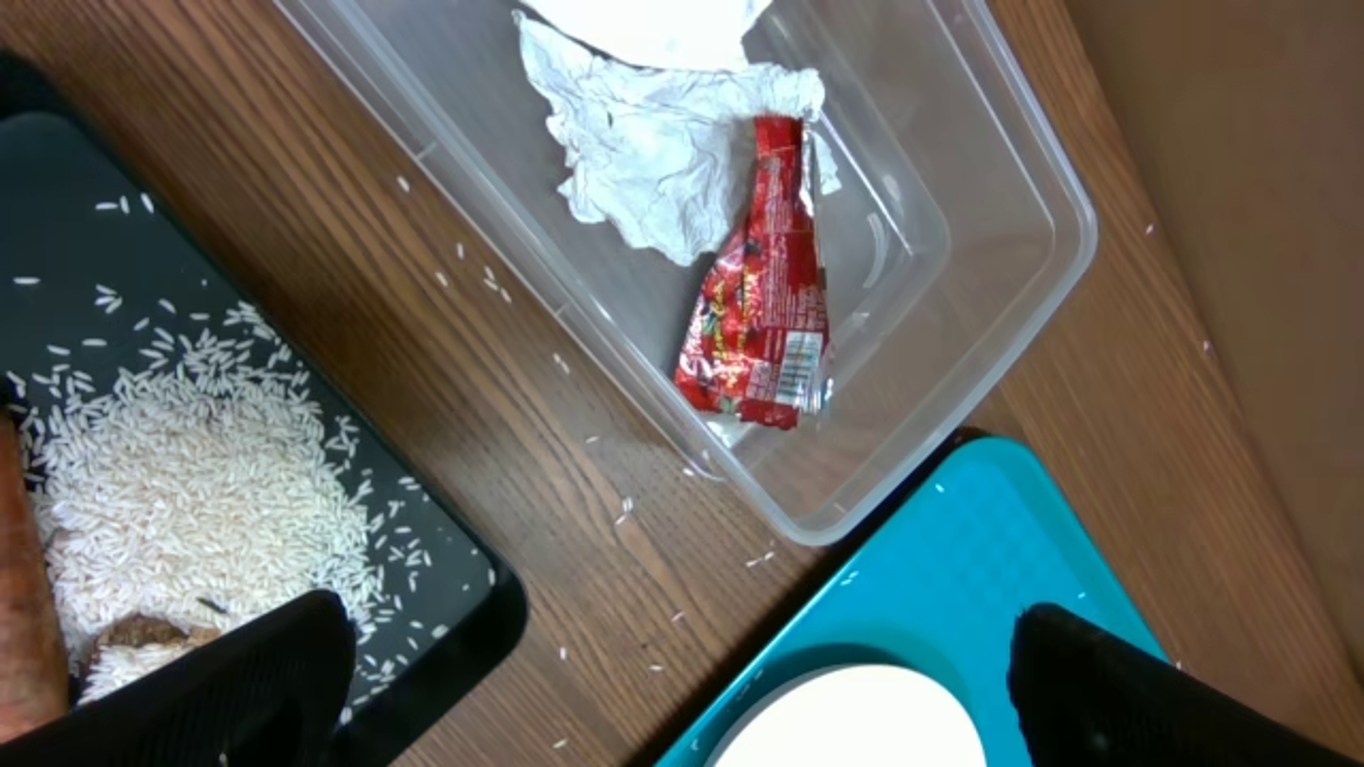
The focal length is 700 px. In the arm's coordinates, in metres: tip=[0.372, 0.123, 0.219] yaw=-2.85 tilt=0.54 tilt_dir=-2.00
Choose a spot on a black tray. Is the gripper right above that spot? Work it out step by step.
Black tray: pixel (77, 246)
Spot straight below the gripper: (493, 432)
Gap right in the picture ≈ -0.145 m
Gap up in the picture ≈ 0.072 m
Picture right, in the arm's axes = (cos(yaw), sin(yaw)) = (cos(-2.85), sin(-2.85)) = (-0.958, -0.287)
Picture up, in the arm's axes = (-sin(yaw), cos(yaw)) = (0.287, -0.958)
Move = gap right × picture right + gap up × picture up = -0.145 × (-0.958, -0.287) + 0.072 × (0.287, -0.958) = (0.160, -0.027) m
New position = tip + move = (0.372, 0.123) + (0.160, -0.027) = (0.532, 0.096) m
Distance to move = √(0.160² + (-0.027)²) = 0.162 m
Lined up (within 0.02 m)? 0.162 ≥ 0.02, so no
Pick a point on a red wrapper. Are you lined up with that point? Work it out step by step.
Red wrapper: pixel (755, 348)
Spot straight below the gripper: (493, 432)
Gap right in the picture ≈ 0.113 m
Gap up in the picture ≈ 0.038 m
Picture right, in the arm's axes = (cos(yaw), sin(yaw)) = (cos(-2.85), sin(-2.85)) = (-0.958, -0.287)
Picture up, in the arm's axes = (-sin(yaw), cos(yaw)) = (0.287, -0.958)
Move = gap right × picture right + gap up × picture up = 0.113 × (-0.958, -0.287) + 0.038 × (0.287, -0.958) = (-0.097, -0.069) m
New position = tip + move = (0.372, 0.123) + (-0.097, -0.069) = (0.275, 0.054) m
Distance to move = √((-0.097)² + (-0.069)²) = 0.119 m
Lined up (within 0.02 m)? 0.119 ≥ 0.02, so no
